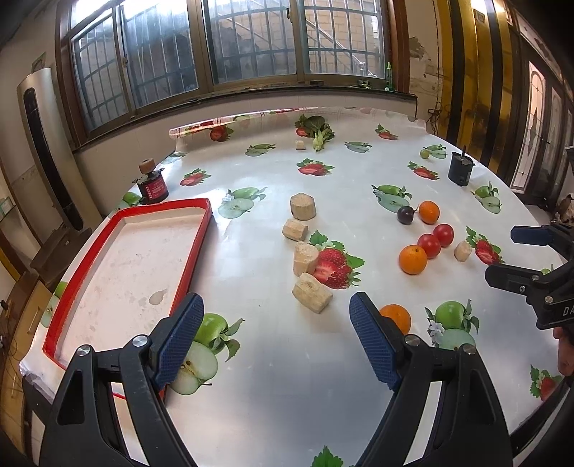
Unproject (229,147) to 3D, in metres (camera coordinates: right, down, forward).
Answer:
(-0.136, -0.259, 0.609)

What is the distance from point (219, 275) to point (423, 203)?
0.31 metres

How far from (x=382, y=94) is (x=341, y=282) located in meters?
1.43

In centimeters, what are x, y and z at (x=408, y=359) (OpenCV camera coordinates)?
(5.0, 4.7, 6.3)

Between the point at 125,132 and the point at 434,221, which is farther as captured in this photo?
the point at 125,132

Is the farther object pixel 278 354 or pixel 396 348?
pixel 278 354

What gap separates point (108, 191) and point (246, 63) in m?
1.61

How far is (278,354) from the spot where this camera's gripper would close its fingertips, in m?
0.09

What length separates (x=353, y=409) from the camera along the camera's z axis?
0.433 feet

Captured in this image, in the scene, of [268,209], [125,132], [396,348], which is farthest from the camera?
[125,132]

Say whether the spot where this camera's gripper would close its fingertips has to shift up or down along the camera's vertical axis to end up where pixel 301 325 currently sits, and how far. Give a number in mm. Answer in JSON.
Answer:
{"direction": "down", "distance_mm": 52}

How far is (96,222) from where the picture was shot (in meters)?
1.54

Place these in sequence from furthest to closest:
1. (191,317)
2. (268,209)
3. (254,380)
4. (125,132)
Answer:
(125,132) > (268,209) > (254,380) > (191,317)

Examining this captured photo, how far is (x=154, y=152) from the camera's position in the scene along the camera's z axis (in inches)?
55.48

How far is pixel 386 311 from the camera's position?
0.17 m

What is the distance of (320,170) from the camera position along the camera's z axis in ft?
1.44

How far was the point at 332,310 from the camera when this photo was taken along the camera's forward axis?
0.687 feet

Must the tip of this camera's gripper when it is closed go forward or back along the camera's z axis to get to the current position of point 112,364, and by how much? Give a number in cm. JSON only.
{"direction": "back", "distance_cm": 7.4}

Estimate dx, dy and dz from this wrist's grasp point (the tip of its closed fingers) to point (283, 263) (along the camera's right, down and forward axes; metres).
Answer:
(0.010, -0.001, 0.132)

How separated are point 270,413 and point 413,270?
20.9cm

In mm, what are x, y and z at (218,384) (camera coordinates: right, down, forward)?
(-51, 132, 161)

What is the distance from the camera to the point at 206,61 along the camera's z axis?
108.7 centimetres

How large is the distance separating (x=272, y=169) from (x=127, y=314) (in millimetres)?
381

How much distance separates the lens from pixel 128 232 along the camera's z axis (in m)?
0.34

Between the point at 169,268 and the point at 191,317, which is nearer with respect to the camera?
the point at 191,317

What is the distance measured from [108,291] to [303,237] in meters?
0.29

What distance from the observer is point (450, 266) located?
0.22m
